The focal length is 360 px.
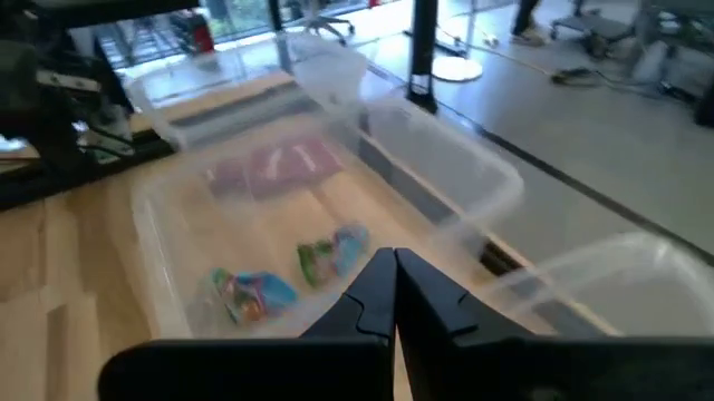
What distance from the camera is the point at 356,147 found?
55.5cm

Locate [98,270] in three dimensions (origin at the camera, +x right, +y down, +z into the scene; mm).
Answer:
(-303, 79, 411)

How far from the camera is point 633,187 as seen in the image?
175.6cm

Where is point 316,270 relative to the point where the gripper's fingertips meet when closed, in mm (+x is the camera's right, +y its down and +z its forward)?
(-62, 56, 283)

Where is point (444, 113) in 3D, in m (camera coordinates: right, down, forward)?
(0.520, -0.569, 2.346)

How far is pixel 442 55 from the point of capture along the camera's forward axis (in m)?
3.036

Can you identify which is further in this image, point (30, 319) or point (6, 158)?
point (6, 158)

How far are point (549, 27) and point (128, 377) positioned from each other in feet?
13.290

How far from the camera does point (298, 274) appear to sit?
0.394m

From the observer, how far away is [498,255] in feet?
1.279

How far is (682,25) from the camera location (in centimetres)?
245.1

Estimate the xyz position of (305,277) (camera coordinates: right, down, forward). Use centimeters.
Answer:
(-6.3, 8.2, 38.9)

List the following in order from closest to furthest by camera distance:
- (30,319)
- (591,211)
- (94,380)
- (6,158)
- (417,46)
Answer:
(94,380)
(30,319)
(6,158)
(591,211)
(417,46)

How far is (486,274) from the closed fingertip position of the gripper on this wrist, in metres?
0.304

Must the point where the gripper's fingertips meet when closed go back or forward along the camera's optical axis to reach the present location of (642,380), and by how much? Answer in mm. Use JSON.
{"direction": "back", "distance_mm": 74}

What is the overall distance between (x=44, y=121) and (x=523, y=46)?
132.38 inches

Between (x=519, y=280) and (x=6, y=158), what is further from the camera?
(x=6, y=158)

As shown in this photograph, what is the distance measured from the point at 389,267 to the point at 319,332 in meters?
0.033

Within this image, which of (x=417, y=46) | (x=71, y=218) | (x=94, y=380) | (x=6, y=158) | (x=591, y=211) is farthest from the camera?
(x=417, y=46)

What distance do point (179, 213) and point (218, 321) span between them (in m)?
0.186

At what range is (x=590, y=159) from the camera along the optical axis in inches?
75.92

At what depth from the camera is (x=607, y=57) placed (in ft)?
9.410

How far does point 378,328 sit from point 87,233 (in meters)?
0.530

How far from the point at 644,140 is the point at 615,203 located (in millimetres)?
643

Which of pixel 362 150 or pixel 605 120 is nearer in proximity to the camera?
pixel 362 150

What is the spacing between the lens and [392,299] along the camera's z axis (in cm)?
7.3

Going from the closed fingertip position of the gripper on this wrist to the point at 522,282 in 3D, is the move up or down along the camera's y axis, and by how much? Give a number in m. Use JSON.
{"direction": "down", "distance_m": 0.064}
